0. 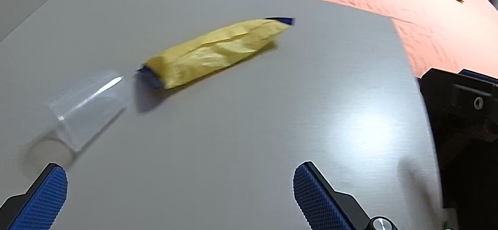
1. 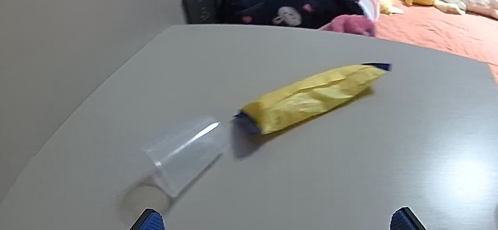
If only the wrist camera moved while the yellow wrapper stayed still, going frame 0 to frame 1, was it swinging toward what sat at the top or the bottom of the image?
the top
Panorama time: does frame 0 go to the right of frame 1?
yes
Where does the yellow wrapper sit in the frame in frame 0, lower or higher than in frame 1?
higher
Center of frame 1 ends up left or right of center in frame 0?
left
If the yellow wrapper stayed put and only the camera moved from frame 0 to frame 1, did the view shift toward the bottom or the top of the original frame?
the top
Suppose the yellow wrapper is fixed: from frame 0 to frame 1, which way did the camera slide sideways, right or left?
left
